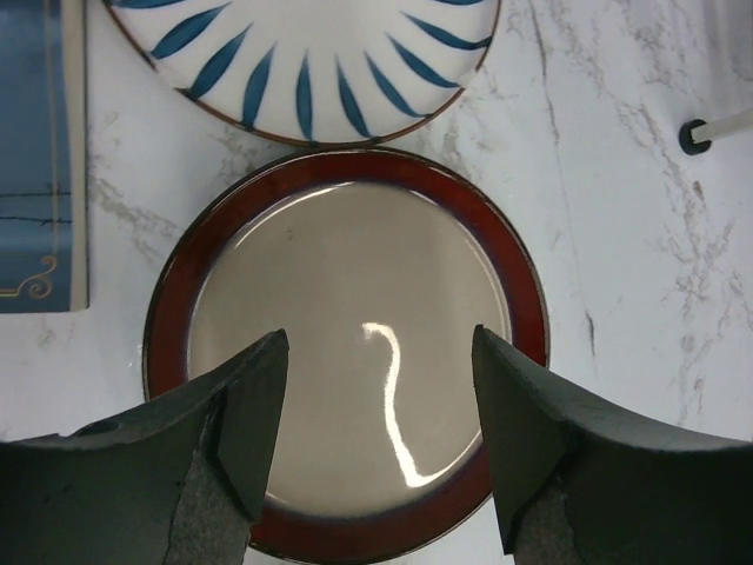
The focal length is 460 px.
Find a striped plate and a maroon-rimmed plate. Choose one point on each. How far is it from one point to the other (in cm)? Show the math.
Striped plate: pixel (299, 71), depth ≈ 22.7 cm
Maroon-rimmed plate: pixel (370, 252), depth ≈ 23.6 cm
Offset in the image plane ≈ 9.6 cm
Depth offset = 23.6 - 22.7 = 0.9 cm
Distance = √(offset in the image plane² + depth offset²) = √(9.6² + 0.9²) = 9.6 cm
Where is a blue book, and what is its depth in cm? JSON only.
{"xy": [42, 64], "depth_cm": 18.3}
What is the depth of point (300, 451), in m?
0.229
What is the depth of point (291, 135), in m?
0.222
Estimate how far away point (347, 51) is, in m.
0.234
